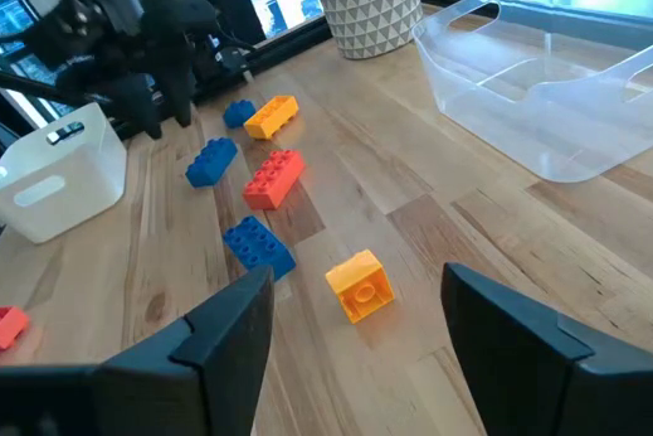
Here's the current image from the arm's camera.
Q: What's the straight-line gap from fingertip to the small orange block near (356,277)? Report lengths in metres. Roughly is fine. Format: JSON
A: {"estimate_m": 0.14}
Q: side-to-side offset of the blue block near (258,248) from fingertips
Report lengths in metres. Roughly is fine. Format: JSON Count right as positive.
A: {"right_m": -0.06}
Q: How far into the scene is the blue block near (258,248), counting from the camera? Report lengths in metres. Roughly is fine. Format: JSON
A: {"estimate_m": 0.31}
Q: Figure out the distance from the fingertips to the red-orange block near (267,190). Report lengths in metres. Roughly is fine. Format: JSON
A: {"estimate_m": 0.27}
